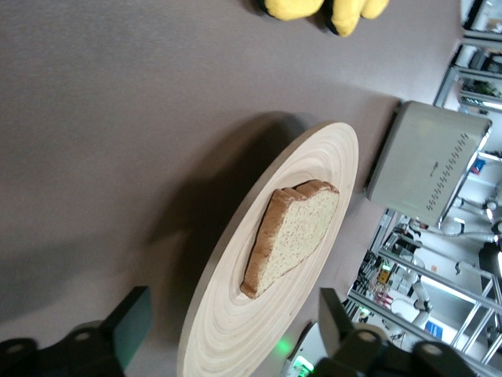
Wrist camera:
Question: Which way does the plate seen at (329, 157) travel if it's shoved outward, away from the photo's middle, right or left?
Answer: Right.

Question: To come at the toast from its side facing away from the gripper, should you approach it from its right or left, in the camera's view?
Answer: Right.

